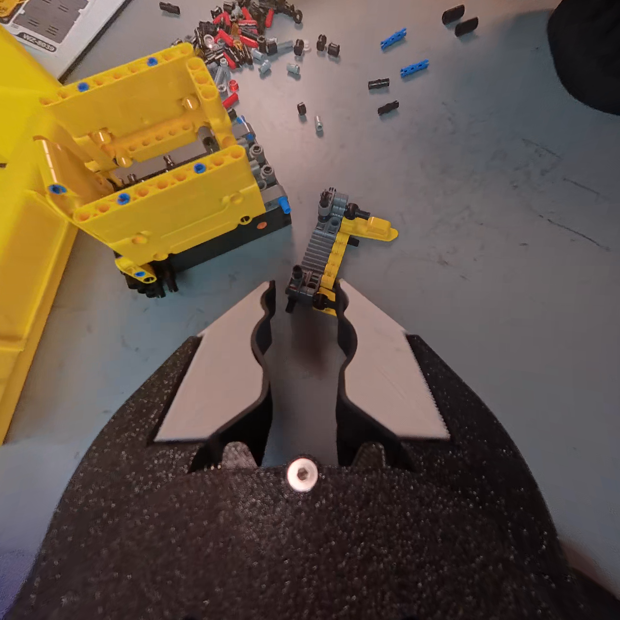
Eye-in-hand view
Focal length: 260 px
The point at [290, 72] further away than the small grey-and-yellow brick assembly located at [330, 248]?
=> yes
the point at [3, 296] further from lens than the point at [521, 289]
=> no
From the camera's viewpoint, is the point at [111, 557] closer in than the point at [590, 585]?
=> yes
